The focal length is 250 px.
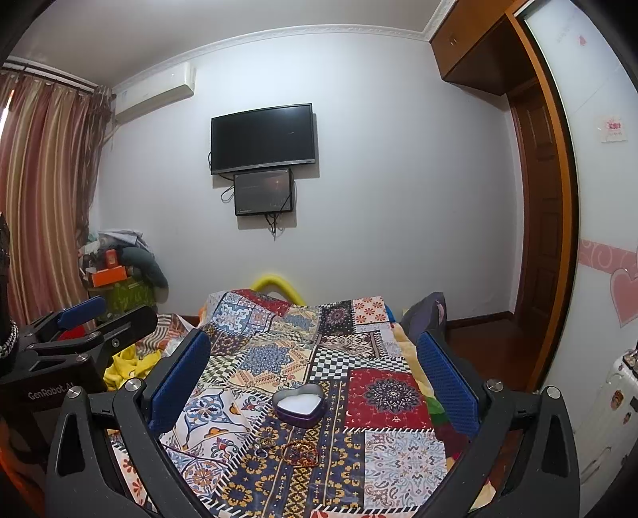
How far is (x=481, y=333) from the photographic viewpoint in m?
1.588

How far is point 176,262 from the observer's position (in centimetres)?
173.8

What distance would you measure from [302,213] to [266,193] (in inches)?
10.78

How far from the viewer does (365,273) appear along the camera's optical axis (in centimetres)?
168.4

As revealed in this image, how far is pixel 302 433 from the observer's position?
0.347 m

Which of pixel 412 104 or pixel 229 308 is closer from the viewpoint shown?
pixel 229 308

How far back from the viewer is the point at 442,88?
4.476 ft

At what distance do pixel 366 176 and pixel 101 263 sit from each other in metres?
1.974

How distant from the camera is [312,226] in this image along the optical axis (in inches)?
64.56

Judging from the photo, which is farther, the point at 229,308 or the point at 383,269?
the point at 383,269

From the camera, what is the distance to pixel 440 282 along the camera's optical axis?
5.482 ft

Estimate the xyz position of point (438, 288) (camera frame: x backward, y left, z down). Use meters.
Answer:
(-1.682, -0.965, 0.189)

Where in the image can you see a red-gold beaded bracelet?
(300, 452)

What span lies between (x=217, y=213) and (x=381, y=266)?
1219 millimetres

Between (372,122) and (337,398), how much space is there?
1670mm

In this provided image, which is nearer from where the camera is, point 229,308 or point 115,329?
point 115,329

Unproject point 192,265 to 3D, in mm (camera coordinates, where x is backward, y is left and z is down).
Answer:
(-1737, 903, 14)

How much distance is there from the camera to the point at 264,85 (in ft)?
4.759
